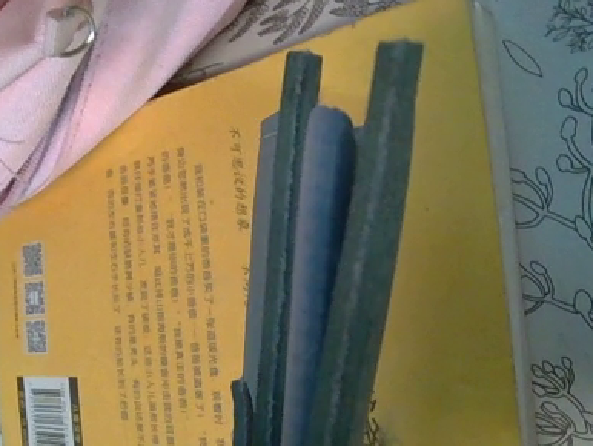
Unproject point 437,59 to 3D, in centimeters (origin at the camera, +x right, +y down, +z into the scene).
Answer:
(3.4, -3.9, 14.7)

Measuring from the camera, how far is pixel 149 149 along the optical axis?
7.96 inches

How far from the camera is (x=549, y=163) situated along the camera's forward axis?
15.0 centimetres

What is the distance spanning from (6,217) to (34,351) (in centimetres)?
5.7

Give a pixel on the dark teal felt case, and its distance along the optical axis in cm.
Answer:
(320,286), 6.3 cm

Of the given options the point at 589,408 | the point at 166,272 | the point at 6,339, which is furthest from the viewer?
the point at 6,339

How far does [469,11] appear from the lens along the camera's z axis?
143 millimetres

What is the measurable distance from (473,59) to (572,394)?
3.26 inches

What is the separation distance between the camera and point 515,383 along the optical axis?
136 mm

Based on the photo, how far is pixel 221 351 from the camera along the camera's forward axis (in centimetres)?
18.1

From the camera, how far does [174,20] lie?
185mm

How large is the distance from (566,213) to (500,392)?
0.152ft

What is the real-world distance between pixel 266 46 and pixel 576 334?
12.7cm

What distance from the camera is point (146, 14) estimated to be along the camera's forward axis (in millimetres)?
182

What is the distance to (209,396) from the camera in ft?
0.601

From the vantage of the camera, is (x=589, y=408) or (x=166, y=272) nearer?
(x=589, y=408)

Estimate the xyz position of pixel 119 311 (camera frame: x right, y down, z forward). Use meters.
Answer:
(-0.062, 0.031, 0.206)

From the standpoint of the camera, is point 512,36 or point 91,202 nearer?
point 512,36
